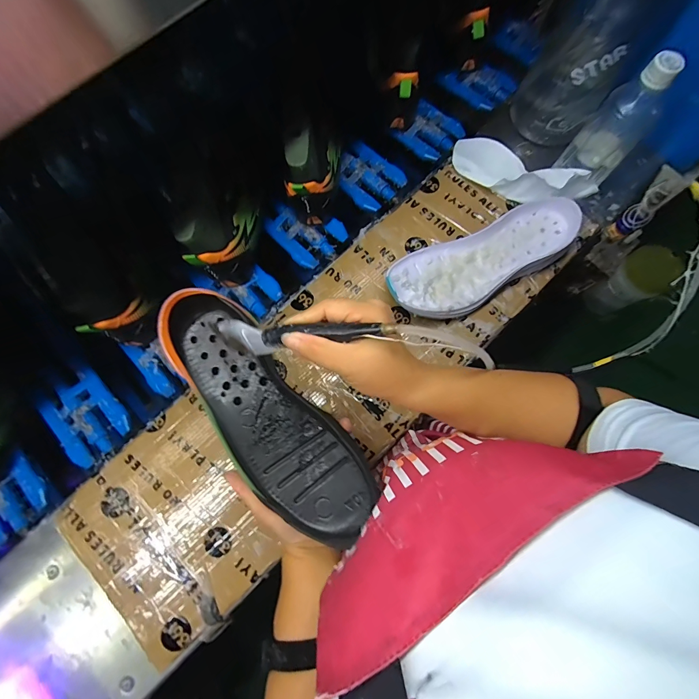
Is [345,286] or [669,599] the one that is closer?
[669,599]

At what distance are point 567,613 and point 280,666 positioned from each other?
0.27m

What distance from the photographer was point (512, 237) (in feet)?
1.59

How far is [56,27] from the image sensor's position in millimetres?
418

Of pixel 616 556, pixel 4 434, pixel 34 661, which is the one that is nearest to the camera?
pixel 616 556

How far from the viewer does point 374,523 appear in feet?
0.87

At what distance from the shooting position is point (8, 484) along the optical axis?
18.87 inches

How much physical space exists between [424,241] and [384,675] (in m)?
0.47

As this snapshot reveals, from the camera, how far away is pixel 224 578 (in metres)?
0.41

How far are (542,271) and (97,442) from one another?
66.7 centimetres

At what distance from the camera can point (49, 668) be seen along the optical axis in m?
0.40

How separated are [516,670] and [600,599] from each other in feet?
0.16

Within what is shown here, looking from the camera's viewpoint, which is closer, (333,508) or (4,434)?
(333,508)

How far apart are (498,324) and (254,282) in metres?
0.36

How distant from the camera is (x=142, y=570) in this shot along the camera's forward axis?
0.41 metres

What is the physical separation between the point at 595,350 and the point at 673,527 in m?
0.60

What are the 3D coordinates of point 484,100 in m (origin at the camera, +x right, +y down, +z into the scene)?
(0.239, -0.443, 0.623)

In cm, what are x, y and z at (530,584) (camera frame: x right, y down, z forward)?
(9.1, 11.8, 17.6)

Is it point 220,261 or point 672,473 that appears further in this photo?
point 220,261

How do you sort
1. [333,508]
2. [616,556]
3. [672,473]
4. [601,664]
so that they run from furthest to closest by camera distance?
[333,508] → [672,473] → [616,556] → [601,664]

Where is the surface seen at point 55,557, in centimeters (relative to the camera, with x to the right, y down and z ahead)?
(-35.7, 25.3, 42.5)

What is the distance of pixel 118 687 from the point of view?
0.39 metres

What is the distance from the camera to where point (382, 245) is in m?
0.51
